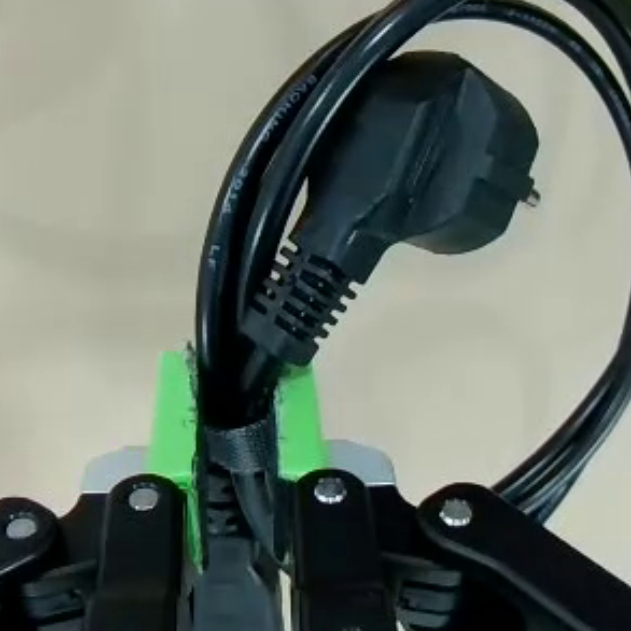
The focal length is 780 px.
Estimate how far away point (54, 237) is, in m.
0.307
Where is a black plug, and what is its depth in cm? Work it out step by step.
Location: (423, 164)
Edge pixels: (241, 326), (506, 92)
Size in pixels = sqrt((506 - 241)^2 + (326 - 92)^2) = 354 px
Physical size ≈ 6.1 cm
Depth = focal length * physical size / size in pixels = 780 * 6.1 / 354 = 13.4 cm
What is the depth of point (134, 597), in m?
0.083
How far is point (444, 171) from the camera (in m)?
0.128
